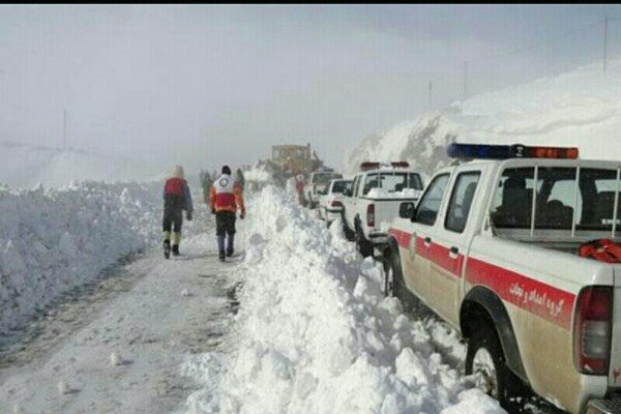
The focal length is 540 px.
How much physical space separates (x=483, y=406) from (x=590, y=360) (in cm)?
65

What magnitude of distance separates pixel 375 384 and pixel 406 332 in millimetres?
2110

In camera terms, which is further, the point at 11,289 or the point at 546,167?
the point at 11,289

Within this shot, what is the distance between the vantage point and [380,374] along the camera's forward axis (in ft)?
11.9

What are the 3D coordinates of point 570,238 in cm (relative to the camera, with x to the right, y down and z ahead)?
(220, 27, 457)

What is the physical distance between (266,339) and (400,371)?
6.81 feet

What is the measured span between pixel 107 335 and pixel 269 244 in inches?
204

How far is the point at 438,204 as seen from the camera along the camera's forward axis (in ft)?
19.6

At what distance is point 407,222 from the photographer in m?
6.70

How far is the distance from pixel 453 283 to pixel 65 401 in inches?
140

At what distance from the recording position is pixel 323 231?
11727mm

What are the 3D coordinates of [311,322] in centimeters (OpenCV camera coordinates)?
(1, 117, 547)

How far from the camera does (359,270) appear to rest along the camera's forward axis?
827 centimetres

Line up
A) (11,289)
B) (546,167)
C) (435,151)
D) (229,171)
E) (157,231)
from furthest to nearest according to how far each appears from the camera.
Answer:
(435,151)
(157,231)
(229,171)
(11,289)
(546,167)

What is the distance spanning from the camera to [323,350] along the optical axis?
4.50 m

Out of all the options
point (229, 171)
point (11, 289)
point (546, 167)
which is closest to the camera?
point (546, 167)

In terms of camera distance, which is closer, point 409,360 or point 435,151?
point 409,360

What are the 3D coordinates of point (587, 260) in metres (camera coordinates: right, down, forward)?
(1.53, 0.30, 3.00)

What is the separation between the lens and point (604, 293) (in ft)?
9.29

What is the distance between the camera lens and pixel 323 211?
64.1 ft

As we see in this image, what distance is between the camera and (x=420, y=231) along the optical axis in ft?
19.8

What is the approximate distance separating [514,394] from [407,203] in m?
3.04
